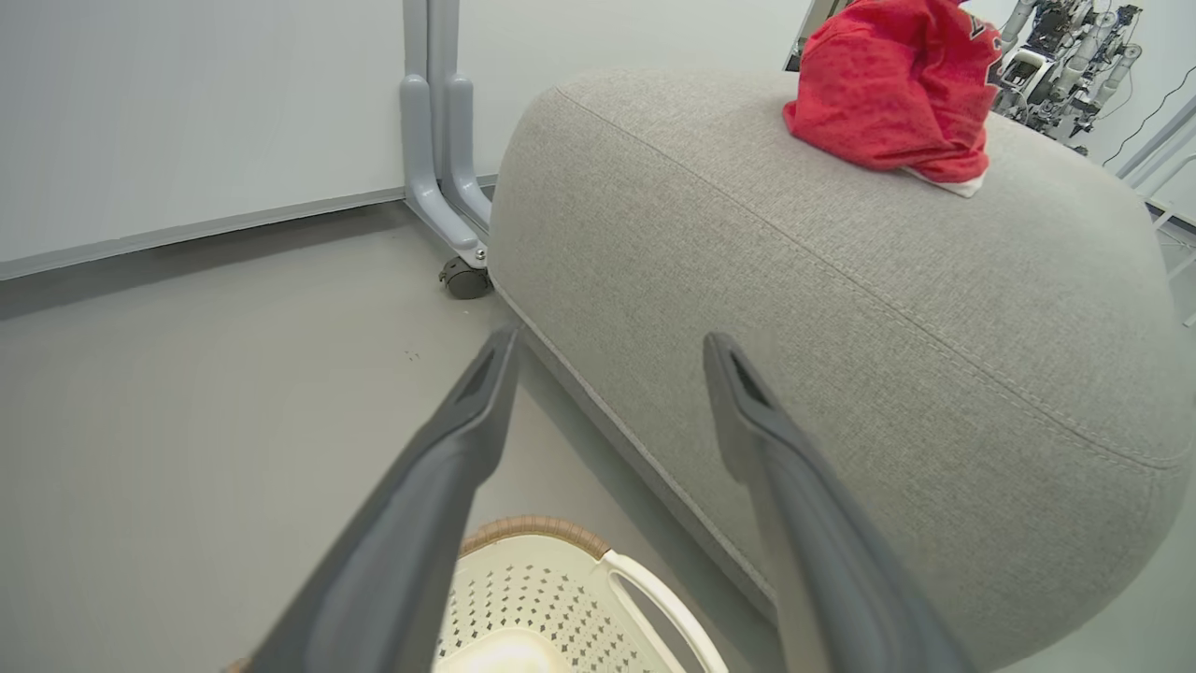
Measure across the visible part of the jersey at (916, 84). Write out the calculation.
Actual size ≈ 12.8 cm
Endpoints: (801, 50), (991, 107)
Size in pixels = √((991 - 801)² + (107 - 50)²) = 198 px
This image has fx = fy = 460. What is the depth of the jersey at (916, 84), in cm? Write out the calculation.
Depth = focal length × actual size / size in pixels = 460 × 12.8 / 198 = 29.7 cm
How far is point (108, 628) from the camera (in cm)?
29.9
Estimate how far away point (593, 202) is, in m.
0.351
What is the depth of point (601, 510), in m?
0.457
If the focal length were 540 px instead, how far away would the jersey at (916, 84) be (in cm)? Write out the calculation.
Depth = focal length × actual size / size in pixels = 540 × 12.8 / 198 = 34.9 cm
